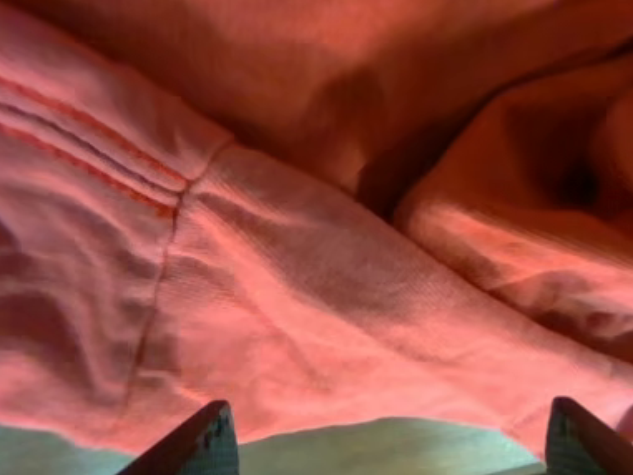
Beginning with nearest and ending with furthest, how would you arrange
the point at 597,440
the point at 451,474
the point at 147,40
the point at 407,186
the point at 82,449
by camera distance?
the point at 597,440 → the point at 147,40 → the point at 407,186 → the point at 82,449 → the point at 451,474

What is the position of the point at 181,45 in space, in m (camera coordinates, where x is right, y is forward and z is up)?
(-0.021, 0.092, 0.031)

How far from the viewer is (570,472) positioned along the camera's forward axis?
0.256 ft

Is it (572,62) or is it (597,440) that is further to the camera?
(572,62)

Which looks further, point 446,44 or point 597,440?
point 446,44

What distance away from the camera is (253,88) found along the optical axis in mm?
97

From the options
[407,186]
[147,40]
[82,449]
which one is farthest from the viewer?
[82,449]

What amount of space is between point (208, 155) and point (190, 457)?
0.148 ft

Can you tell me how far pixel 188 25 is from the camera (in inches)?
3.53

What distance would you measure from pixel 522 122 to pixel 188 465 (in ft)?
0.26

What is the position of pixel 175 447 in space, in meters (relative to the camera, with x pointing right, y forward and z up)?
(-0.019, 0.079, -0.029)

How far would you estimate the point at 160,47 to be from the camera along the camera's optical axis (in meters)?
0.09

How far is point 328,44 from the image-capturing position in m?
0.09

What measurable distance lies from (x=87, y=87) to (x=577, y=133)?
0.270 ft

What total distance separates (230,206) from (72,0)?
0.04 meters

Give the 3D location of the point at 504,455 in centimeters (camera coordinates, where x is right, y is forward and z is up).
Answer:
(7.8, 21.5, -9.1)

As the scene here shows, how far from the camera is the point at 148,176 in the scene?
89mm

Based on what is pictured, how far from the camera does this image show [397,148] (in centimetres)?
10.8

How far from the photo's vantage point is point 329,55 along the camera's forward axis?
0.10 meters

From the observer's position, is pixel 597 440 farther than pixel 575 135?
No

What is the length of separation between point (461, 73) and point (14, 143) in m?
0.07

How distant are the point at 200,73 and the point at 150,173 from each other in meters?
0.02

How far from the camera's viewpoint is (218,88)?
9.7 cm
